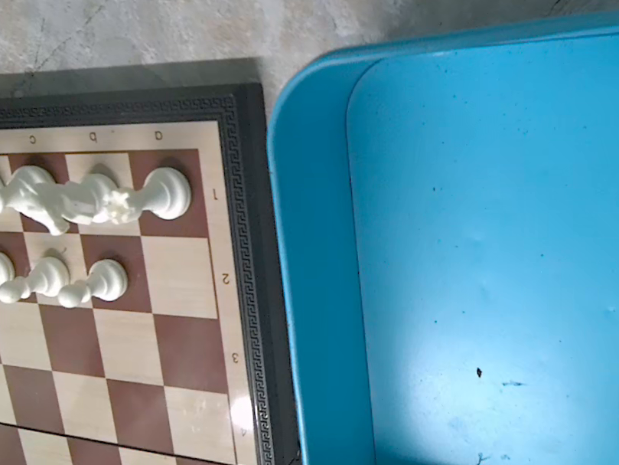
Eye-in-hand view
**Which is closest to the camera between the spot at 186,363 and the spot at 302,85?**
spot at 302,85

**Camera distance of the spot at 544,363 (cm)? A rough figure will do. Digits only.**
17

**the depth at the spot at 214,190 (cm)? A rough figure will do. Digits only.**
20

